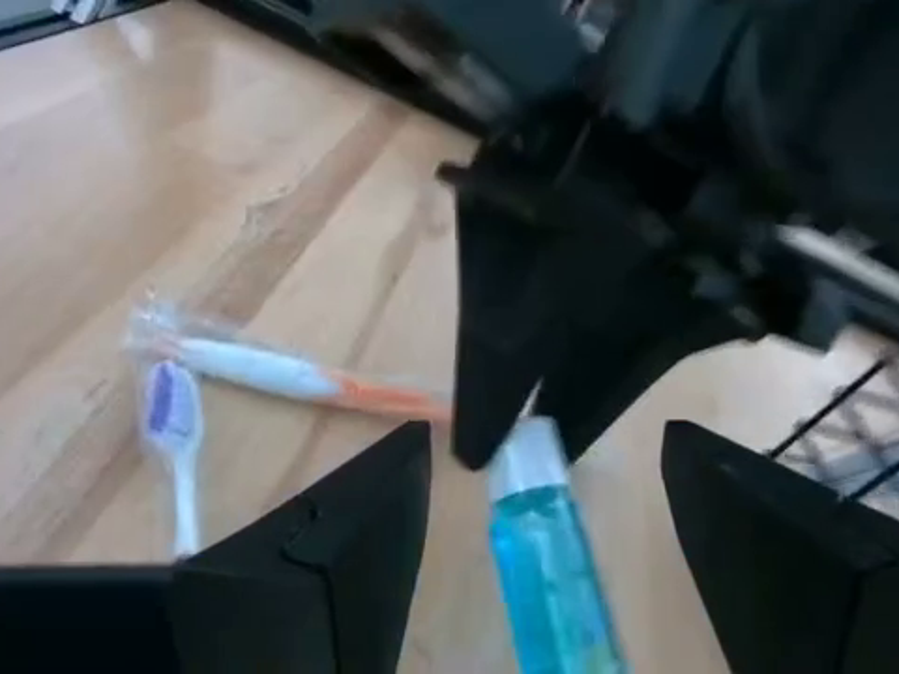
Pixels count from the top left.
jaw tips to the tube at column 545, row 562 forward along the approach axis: 0.8 in
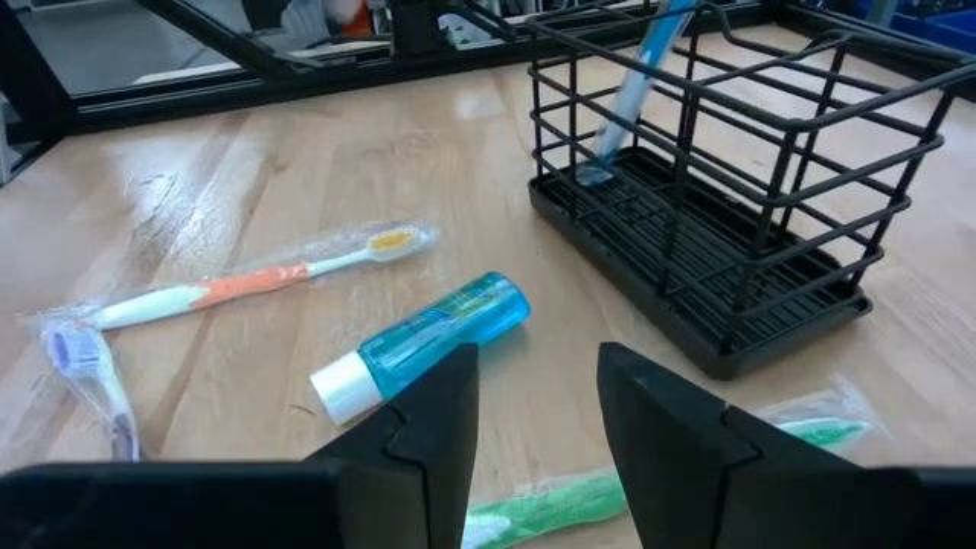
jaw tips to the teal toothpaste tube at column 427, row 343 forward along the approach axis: 2.9 in
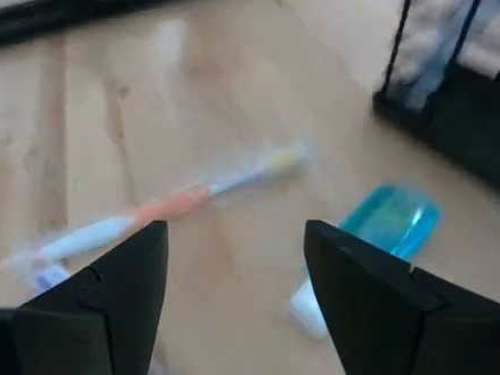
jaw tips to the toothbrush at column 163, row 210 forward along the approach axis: 4.5 in
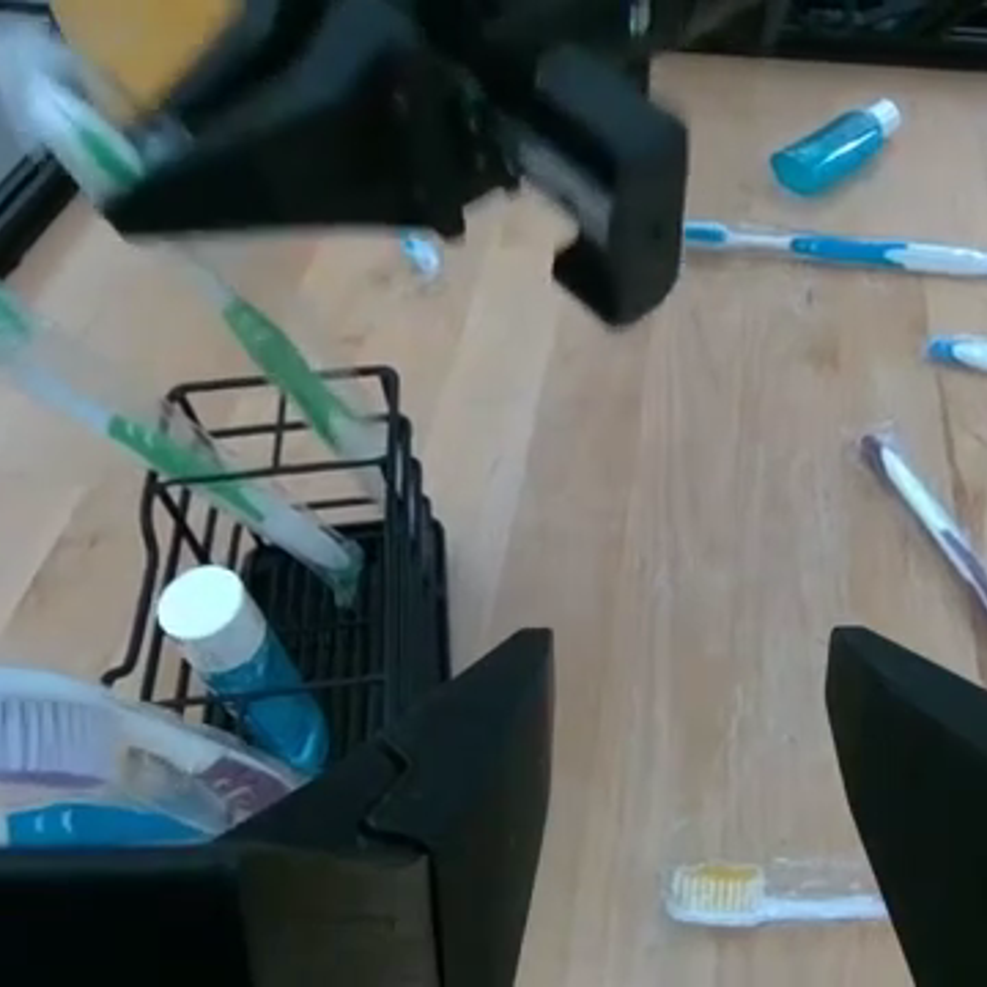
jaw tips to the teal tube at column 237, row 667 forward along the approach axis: 4.5 in
